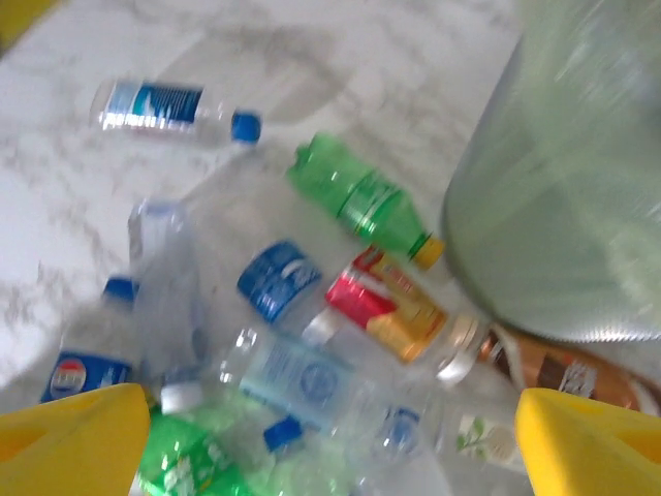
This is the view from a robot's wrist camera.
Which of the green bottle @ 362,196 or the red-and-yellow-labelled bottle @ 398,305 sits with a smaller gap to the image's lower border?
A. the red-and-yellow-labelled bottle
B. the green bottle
A
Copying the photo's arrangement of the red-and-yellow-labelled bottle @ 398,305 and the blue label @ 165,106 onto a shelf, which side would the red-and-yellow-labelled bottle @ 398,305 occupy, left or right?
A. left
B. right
B
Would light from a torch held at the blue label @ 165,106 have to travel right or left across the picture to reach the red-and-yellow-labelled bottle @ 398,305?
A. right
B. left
A
